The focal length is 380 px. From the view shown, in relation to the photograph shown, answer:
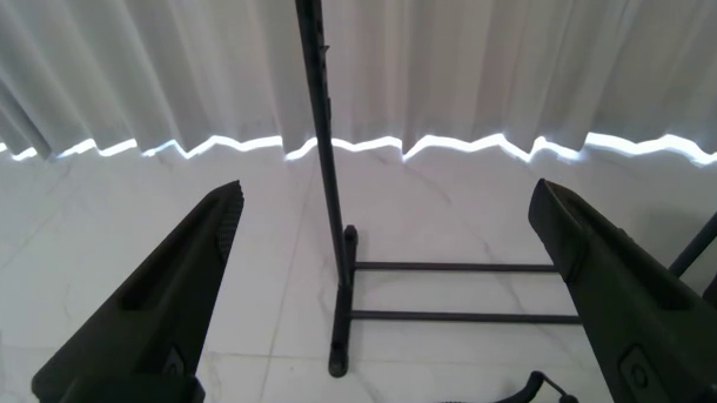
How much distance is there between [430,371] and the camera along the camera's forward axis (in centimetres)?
79.4

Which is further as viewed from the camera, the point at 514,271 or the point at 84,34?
the point at 84,34

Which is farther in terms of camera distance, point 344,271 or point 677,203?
point 677,203

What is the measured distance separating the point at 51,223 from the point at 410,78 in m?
1.217

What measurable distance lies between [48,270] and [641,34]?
1820mm

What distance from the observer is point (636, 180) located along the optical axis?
121.8 centimetres

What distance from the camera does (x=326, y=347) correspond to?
850 millimetres

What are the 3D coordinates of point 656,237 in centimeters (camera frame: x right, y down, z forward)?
(81.3, 10.0, 103.2)

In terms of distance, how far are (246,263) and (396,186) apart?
1.724ft

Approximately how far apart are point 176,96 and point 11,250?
0.670m

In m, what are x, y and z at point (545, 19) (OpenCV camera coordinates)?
(0.542, -0.526, 1.093)

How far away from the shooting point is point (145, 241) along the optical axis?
1.100 m

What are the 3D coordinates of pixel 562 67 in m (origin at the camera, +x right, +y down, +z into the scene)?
(0.637, -0.419, 1.184)

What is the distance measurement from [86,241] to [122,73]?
21.98 inches

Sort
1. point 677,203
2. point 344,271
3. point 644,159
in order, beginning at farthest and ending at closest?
point 644,159, point 677,203, point 344,271

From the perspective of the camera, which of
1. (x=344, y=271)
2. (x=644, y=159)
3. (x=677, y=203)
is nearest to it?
(x=344, y=271)

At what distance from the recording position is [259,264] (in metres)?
1.023

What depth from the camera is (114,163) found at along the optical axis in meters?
1.381

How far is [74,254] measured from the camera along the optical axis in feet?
3.522

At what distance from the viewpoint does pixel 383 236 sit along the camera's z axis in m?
1.079

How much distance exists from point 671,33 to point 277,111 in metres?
1.219

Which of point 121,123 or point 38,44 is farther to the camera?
point 121,123

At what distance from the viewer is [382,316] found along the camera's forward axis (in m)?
0.887
